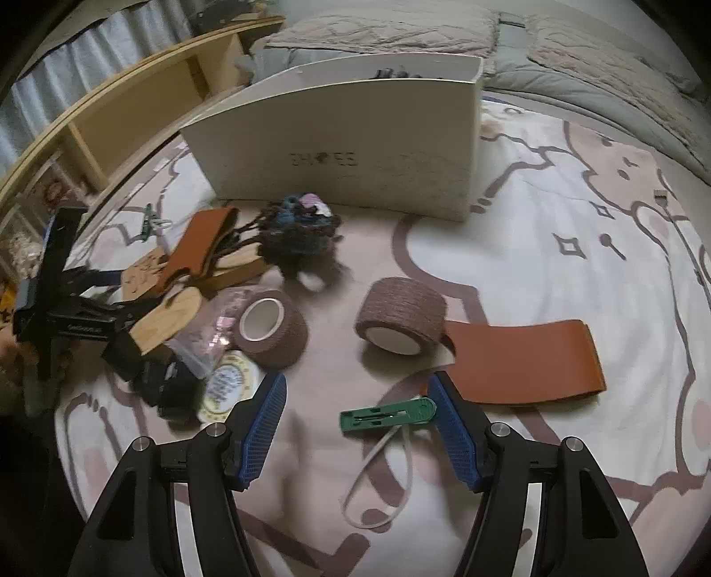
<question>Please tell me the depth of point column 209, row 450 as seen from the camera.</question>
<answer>It's about 63 millimeters away.</answer>
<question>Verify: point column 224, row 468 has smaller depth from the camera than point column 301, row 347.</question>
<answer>yes</answer>
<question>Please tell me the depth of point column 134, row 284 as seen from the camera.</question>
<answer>It's about 212 millimeters away.</answer>
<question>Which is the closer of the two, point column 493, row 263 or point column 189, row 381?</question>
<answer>Point column 189, row 381.</answer>
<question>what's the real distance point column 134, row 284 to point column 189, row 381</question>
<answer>It comes to 165 millimeters.</answer>
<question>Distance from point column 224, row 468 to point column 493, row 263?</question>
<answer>Roughly 192 millimeters.</answer>
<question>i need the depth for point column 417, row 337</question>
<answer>Somewhere near 123 millimeters.</answer>
